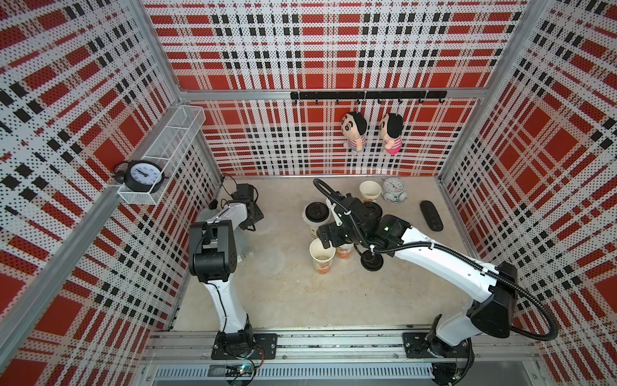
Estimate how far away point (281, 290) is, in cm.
86.9
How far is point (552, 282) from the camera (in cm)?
68.4
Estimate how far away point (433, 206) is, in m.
1.081
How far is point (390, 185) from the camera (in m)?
1.138
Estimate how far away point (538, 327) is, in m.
0.730
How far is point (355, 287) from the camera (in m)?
0.876
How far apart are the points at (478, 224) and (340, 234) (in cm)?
72.0
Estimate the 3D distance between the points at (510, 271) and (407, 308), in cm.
48.2
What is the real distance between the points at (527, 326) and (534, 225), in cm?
33.5
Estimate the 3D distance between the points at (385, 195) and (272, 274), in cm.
61.3
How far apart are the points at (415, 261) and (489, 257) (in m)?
0.665
